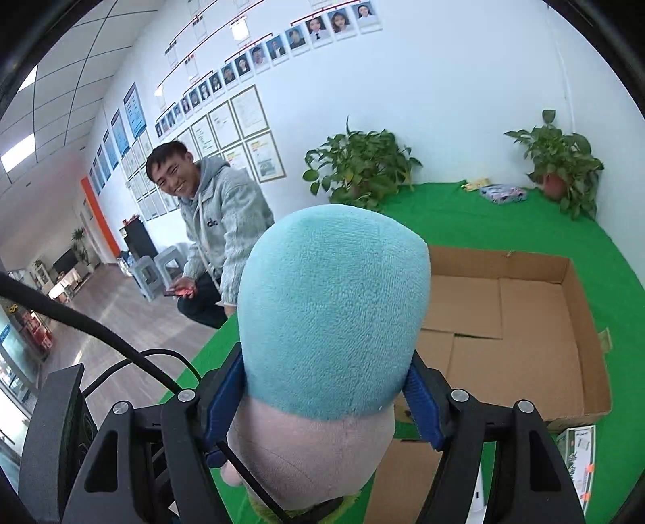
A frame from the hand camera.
- the spot at (339,489) distance to camera: 8.5 cm.
- camera range to the spot at (425,92): 82.9 cm.
- straight-line distance the spot at (425,92) to the spot at (153,317): 313.2 cm.
